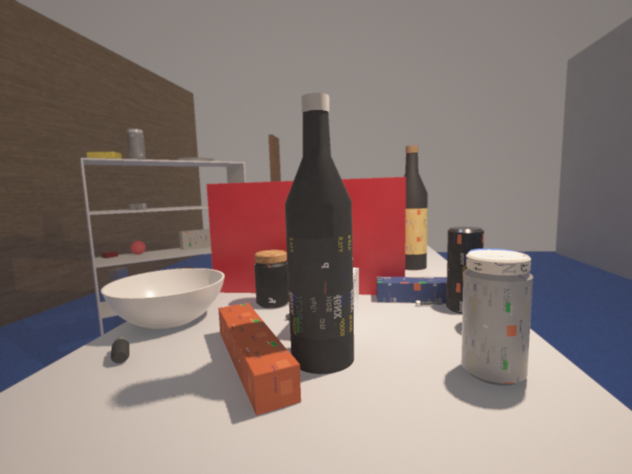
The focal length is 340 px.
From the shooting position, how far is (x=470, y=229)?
0.521 metres

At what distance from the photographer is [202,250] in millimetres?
1711

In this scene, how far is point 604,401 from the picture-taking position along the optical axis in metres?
0.313

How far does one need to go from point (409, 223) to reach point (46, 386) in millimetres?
714

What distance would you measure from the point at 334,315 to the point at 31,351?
2611mm

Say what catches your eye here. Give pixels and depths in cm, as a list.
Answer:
- bottle (319, 251): 35.6 cm
- bowl (163, 306): 46.9 cm
- jar (497, 316): 33.0 cm
- box (260, 359): 33.0 cm

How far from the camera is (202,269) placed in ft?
2.051

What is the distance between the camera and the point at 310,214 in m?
0.352

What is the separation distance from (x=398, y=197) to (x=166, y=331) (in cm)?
44.2

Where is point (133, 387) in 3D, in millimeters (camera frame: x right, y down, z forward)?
(-192, 159, 360)

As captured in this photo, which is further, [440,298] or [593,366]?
[593,366]

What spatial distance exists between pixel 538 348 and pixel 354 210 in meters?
0.349

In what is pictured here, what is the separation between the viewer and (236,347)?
0.372 m

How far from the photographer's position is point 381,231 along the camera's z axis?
632mm

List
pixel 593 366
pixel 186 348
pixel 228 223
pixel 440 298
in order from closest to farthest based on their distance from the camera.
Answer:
pixel 186 348, pixel 440 298, pixel 228 223, pixel 593 366

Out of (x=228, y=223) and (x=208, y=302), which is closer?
(x=208, y=302)

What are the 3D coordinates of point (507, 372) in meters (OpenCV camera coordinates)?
(0.188, 0.133, 0.334)

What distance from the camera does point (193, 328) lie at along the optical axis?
0.515 metres
